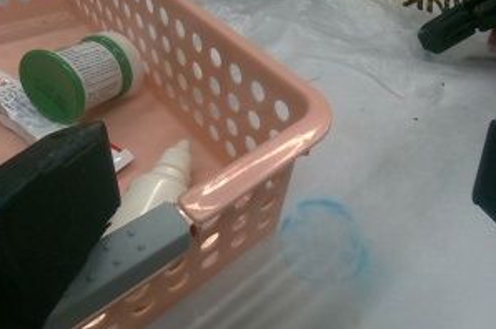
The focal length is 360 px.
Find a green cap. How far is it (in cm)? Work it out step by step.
Location: (50, 82)
Edge pixels: (24, 58), (80, 114)
Size in the image = √((80 - 24)² + (114 - 58)²) = 79 px
Physical size ≈ 3.9 cm
Distance = focal length × physical size / size in the image = 360 × 3.9 / 79 = 17.8 cm
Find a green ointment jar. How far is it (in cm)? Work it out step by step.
Location: (75, 77)
Edge pixels: (75, 45), (91, 107)
Size in the image = √((91 - 75)² + (107 - 45)²) = 64 px
Physical size ≈ 3.3 cm
Distance = focal length × physical size / size in the image = 360 × 3.3 / 64 = 18.6 cm
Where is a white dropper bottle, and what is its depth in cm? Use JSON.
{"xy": [158, 185], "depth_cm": 16.2}
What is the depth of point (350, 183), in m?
0.21
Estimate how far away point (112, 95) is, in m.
0.21
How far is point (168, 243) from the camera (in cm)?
8.9
